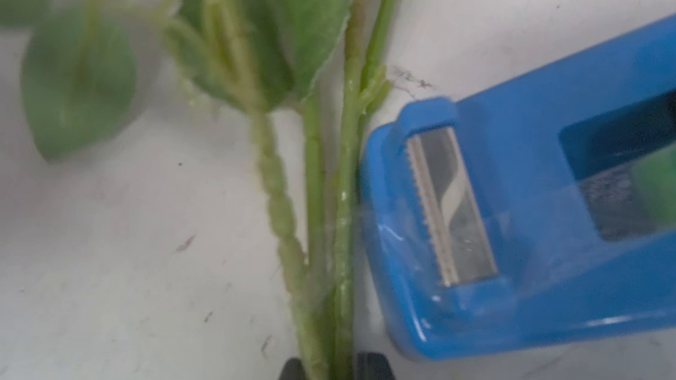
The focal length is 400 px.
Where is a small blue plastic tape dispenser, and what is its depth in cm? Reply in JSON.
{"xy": [631, 192], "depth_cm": 7.7}
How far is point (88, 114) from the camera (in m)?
0.120
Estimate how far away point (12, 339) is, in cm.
10.3
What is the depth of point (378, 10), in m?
0.125
